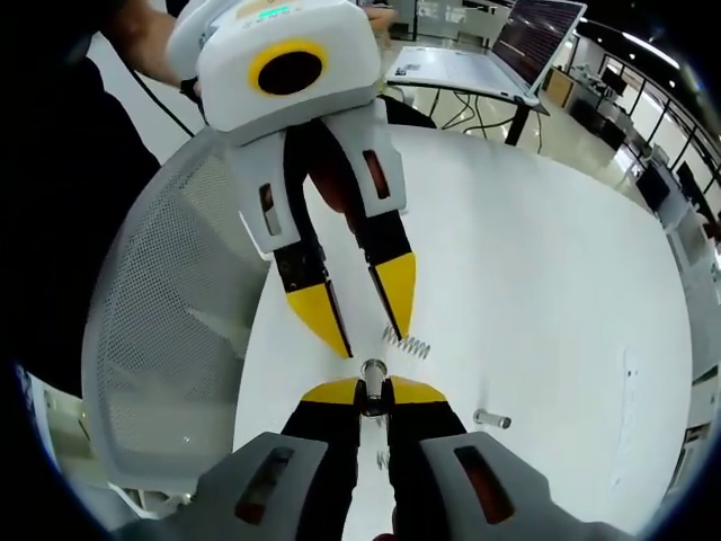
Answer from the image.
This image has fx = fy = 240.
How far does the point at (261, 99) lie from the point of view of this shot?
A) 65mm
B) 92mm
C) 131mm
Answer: A)
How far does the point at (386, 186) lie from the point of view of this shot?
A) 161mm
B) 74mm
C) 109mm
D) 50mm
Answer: C)
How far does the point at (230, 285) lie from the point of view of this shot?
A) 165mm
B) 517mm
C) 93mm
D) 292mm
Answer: D)
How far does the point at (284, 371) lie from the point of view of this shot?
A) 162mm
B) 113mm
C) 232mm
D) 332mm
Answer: C)
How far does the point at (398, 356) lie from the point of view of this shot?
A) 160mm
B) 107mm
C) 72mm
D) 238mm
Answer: D)
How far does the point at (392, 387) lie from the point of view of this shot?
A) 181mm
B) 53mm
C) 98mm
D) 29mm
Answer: C)
